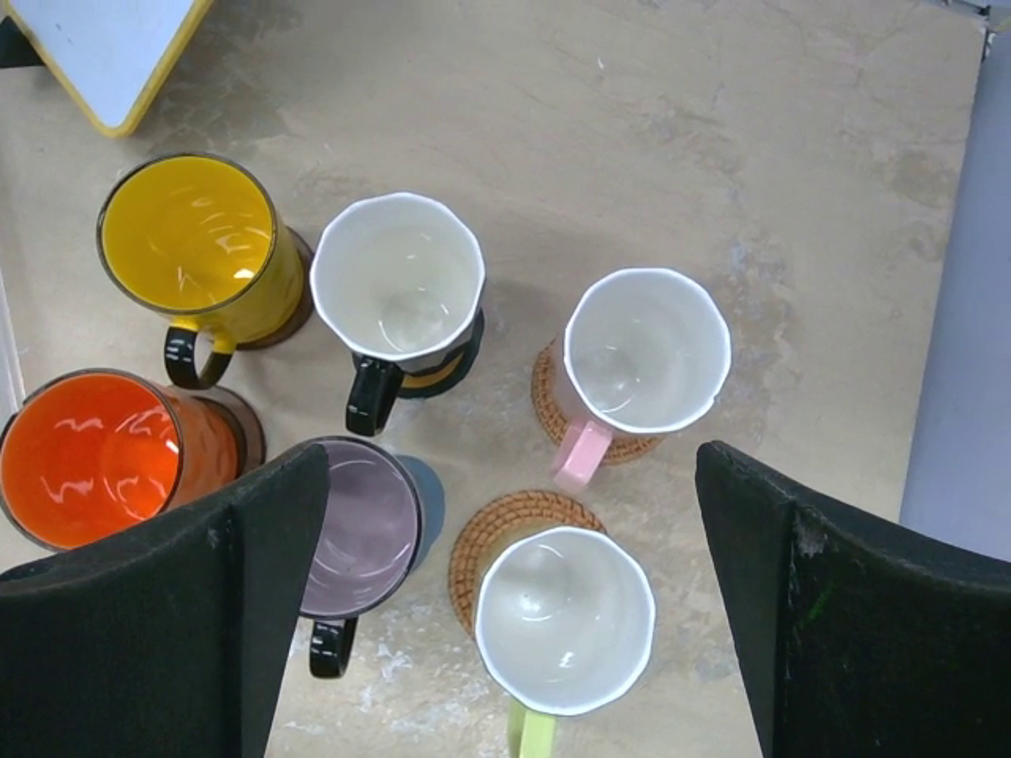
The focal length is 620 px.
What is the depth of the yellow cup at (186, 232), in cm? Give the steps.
Physical size: about 12.2 cm
Endpoints: (143, 165), (260, 347)
Apparent size = sqrt((260 - 143)^2 + (347 - 165)^2) = 216 px
Depth = focal length * physical size / apparent size = 620 * 12.2 / 216 = 35.0 cm
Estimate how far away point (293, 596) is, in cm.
12.6
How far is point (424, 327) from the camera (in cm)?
40.2
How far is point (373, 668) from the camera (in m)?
0.381
